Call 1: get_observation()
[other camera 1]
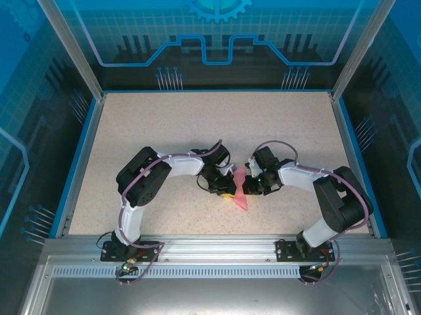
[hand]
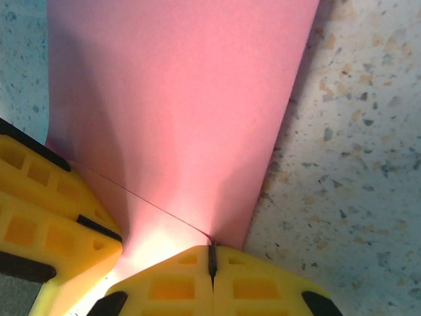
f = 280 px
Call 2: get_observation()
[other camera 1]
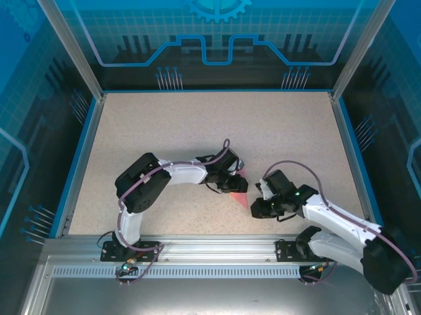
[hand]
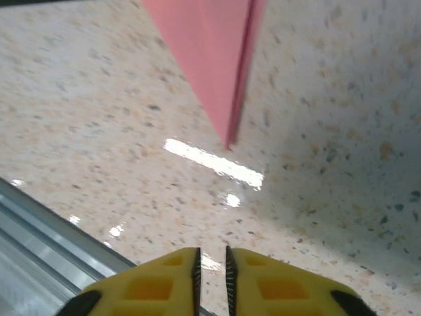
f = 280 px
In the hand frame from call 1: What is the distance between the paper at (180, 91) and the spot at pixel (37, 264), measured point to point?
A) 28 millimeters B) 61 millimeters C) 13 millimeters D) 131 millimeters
B
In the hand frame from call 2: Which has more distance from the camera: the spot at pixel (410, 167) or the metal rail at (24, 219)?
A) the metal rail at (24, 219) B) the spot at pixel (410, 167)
A
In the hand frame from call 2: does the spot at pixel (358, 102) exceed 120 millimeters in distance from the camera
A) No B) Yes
A
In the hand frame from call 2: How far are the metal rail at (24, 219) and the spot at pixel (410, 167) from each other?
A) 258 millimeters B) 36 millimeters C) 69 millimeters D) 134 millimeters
A
